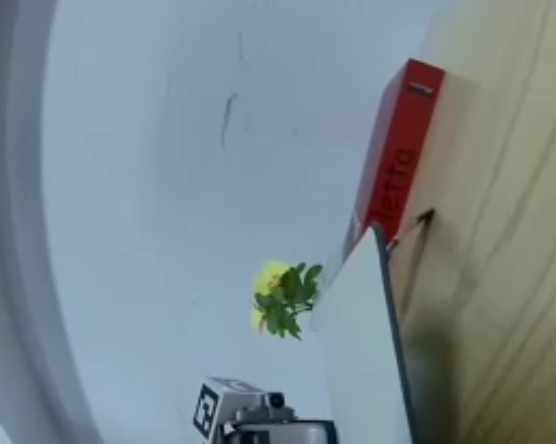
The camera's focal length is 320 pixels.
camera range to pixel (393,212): 31.3 centimeters
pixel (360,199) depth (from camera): 40.5 centimeters
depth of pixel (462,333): 13.4 centimeters
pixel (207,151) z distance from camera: 52.3 centimeters
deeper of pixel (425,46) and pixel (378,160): pixel (425,46)
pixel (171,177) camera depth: 54.7 centimeters
